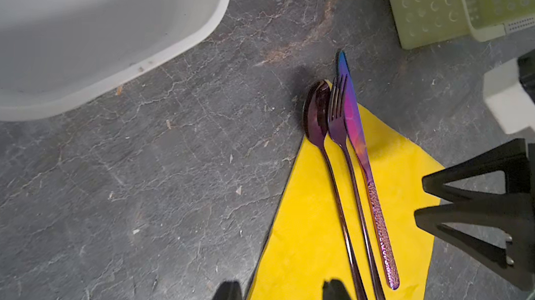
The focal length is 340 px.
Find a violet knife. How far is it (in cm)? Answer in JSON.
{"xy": [350, 108], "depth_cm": 33.2}
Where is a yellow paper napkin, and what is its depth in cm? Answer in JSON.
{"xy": [303, 258], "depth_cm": 28.8}
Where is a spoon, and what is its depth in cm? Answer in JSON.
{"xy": [316, 103], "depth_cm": 29.0}
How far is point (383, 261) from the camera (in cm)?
33.2
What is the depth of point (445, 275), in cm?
38.1
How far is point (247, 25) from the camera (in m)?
0.287
